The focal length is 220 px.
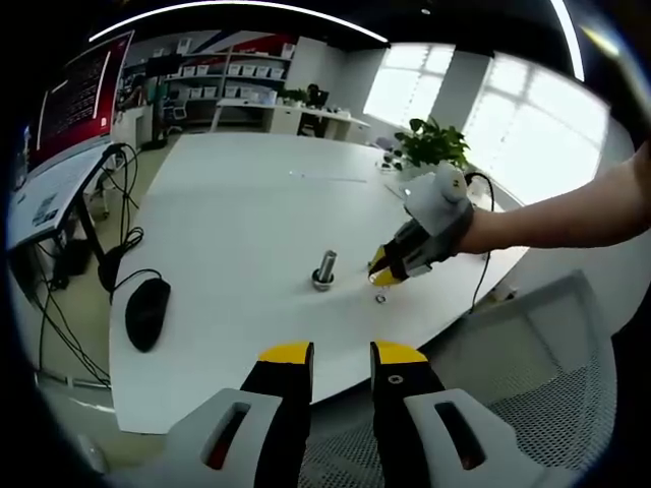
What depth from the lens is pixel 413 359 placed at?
3.34 inches

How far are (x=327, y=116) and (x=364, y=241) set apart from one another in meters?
3.368

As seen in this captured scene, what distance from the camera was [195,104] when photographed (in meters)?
3.433

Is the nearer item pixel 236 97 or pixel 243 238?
pixel 243 238

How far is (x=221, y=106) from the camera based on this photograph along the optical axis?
214.2 centimetres

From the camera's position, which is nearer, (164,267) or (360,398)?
(360,398)

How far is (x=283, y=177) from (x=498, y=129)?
2917 mm

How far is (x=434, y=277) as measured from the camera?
46.2 centimetres

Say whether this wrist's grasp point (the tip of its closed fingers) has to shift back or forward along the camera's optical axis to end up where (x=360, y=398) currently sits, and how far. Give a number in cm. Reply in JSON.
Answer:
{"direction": "forward", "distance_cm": 10.5}

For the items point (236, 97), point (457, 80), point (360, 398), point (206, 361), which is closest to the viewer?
point (206, 361)

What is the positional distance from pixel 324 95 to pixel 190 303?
13.809ft

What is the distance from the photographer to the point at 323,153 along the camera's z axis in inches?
37.78

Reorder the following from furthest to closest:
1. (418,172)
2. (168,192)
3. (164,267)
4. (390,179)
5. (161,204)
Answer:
(418,172) → (390,179) → (168,192) → (161,204) → (164,267)

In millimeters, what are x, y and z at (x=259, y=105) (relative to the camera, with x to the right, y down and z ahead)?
(-1111, -1996, 2382)

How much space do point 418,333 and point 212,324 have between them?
0.322 meters

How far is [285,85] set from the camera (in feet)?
13.342

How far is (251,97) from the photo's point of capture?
2.518 m

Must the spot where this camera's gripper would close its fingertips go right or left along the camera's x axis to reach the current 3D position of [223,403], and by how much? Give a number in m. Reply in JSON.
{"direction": "left", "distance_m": 0.036}

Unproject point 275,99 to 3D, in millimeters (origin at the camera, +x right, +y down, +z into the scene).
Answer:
(-983, -2282, 2623)

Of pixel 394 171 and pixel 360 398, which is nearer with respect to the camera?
pixel 360 398

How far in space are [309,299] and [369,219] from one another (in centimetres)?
31.9

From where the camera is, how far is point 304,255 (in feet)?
1.300

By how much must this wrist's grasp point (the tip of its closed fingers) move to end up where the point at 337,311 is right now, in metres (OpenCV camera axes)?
(-0.001, 0.048, 0.198)

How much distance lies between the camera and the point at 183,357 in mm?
190

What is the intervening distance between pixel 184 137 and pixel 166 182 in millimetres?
539

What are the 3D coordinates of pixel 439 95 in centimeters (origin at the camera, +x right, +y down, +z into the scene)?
(155.3, -235.6, 243.0)

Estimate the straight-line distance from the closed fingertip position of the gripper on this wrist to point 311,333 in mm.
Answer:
175
